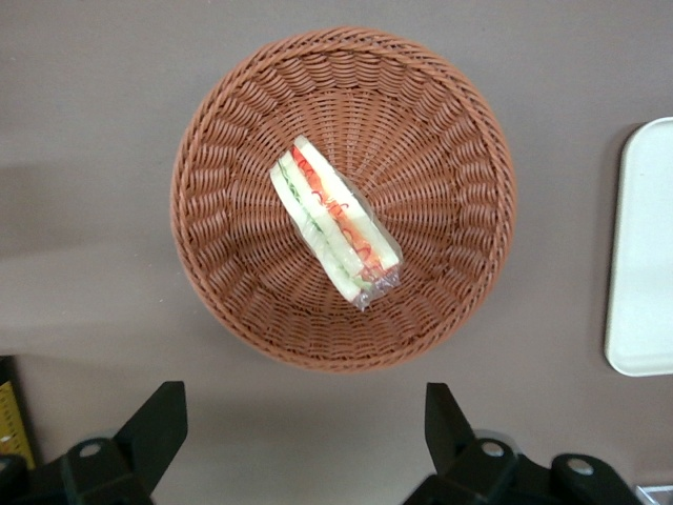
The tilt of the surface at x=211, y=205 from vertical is 27 deg.
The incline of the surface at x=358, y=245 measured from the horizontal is 37 deg.
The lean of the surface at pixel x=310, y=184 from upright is 43 deg.
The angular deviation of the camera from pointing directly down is 14 deg.
